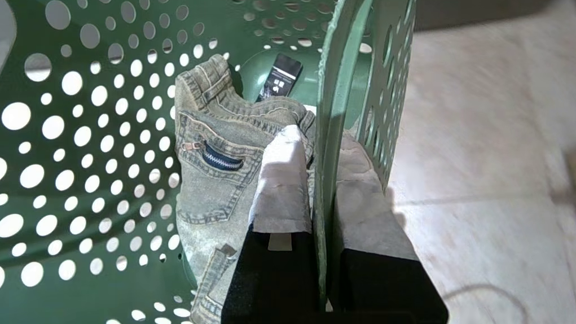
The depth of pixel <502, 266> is 742 millimeters.
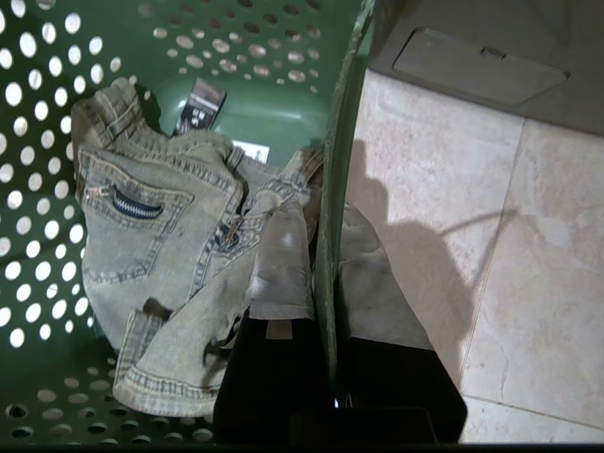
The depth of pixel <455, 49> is 442 millimeters.
